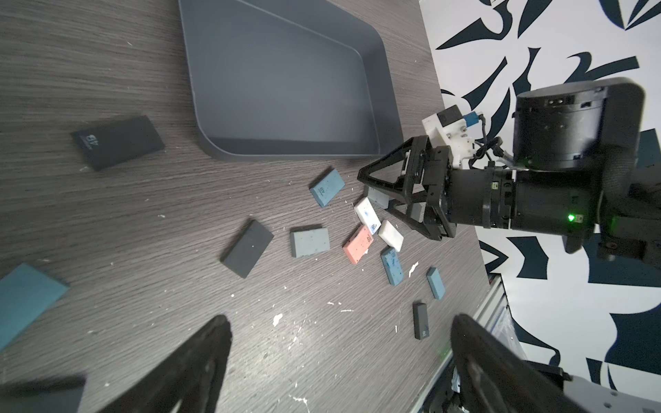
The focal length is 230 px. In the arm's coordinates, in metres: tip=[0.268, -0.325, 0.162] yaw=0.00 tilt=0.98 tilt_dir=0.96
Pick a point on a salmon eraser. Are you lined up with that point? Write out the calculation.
Salmon eraser: pixel (361, 240)
Where the gripper would land if lowered vertically: (228, 298)
Gap right in the picture ≈ 0.156 m
Gap up in the picture ≈ 0.058 m
Picture right, in the arm's axes = (cos(yaw), sin(yaw)) = (cos(0.00), sin(0.00)) = (1.000, 0.000)
Picture up, in the arm's axes = (-sin(yaw), cos(yaw)) = (0.000, 1.000)
Move = gap right × picture right + gap up × picture up = 0.156 × (1.000, 0.000) + 0.058 × (0.000, 1.000) = (0.156, 0.058) m
Target = tip + move = (0.268, -0.325) + (0.156, 0.058) = (0.424, -0.267) m
Distance to move = √(0.156² + 0.058²) = 0.166 m
Lined up (within 0.02 m)? 0.166 ≥ 0.02, so no
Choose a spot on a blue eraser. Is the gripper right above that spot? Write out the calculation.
Blue eraser: pixel (331, 184)
Where the gripper would land if lowered vertically: (228, 298)
Gap right in the picture ≈ 0.104 m
Gap up in the picture ≈ 0.119 m
Picture right, in the arm's axes = (cos(yaw), sin(yaw)) = (cos(0.00), sin(0.00)) = (1.000, 0.000)
Picture up, in the arm's axes = (-sin(yaw), cos(yaw)) = (0.000, 1.000)
Move = gap right × picture right + gap up × picture up = 0.104 × (1.000, 0.000) + 0.119 × (0.000, 1.000) = (0.104, 0.119) m
Target = tip + move = (0.268, -0.325) + (0.104, 0.119) = (0.372, -0.206) m
Distance to move = √(0.104² + 0.119²) = 0.158 m
Lined up (within 0.02 m)? 0.158 ≥ 0.02, so no
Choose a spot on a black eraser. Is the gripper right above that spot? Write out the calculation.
Black eraser: pixel (111, 144)
Where the gripper would land if lowered vertically: (228, 298)
Gap right in the picture ≈ -0.095 m
Gap up in the picture ≈ 0.104 m
Picture right, in the arm's axes = (cos(yaw), sin(yaw)) = (cos(0.00), sin(0.00)) = (1.000, 0.000)
Picture up, in the arm's axes = (-sin(yaw), cos(yaw)) = (0.000, 1.000)
Move = gap right × picture right + gap up × picture up = -0.095 × (1.000, 0.000) + 0.104 × (0.000, 1.000) = (-0.095, 0.104) m
Target = tip + move = (0.268, -0.325) + (-0.095, 0.104) = (0.173, -0.221) m
Distance to move = √((-0.095)² + 0.104²) = 0.141 m
Lined up (within 0.02 m)? 0.141 ≥ 0.02, so no
